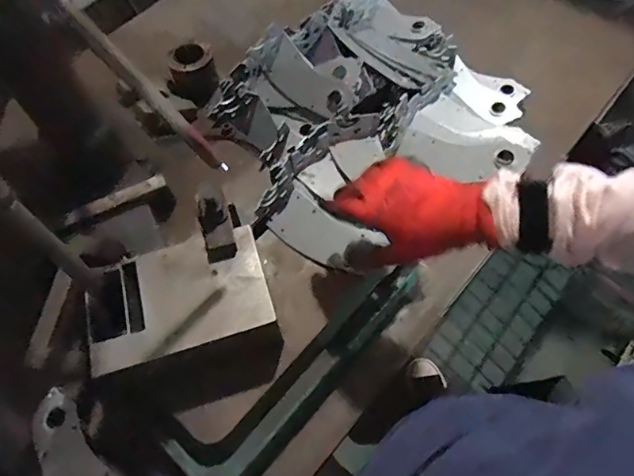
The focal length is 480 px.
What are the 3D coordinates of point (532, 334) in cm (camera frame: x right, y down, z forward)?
(61.0, 27.3, 135.2)

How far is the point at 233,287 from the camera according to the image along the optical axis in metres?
0.492

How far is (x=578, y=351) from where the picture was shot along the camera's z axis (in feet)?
4.365

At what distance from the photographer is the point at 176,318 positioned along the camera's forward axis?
47.6cm

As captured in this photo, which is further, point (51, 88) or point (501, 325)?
point (501, 325)

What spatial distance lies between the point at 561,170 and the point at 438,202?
0.100 m

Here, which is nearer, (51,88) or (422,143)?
(422,143)

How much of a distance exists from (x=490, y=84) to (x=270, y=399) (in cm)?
58.9

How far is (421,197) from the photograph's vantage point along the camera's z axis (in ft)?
1.380

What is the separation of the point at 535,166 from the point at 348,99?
0.599 metres

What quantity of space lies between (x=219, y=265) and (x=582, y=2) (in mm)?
882

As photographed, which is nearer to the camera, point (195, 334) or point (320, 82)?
point (195, 334)

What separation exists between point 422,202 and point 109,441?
422 mm

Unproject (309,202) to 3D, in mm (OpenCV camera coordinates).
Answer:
(-10, -45, 603)

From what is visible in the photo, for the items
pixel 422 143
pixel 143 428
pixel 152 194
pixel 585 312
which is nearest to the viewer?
pixel 143 428

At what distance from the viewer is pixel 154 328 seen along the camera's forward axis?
1.544 feet

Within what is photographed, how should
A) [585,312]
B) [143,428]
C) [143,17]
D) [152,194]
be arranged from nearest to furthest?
[143,428], [152,194], [143,17], [585,312]

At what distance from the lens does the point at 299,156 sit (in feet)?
2.029

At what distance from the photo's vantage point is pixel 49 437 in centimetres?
53.0

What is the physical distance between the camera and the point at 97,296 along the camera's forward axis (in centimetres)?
48.6

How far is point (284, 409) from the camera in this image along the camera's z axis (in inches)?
20.80

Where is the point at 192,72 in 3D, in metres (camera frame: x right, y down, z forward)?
(-0.197, -0.262, 0.757)

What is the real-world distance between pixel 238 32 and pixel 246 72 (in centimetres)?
24.3
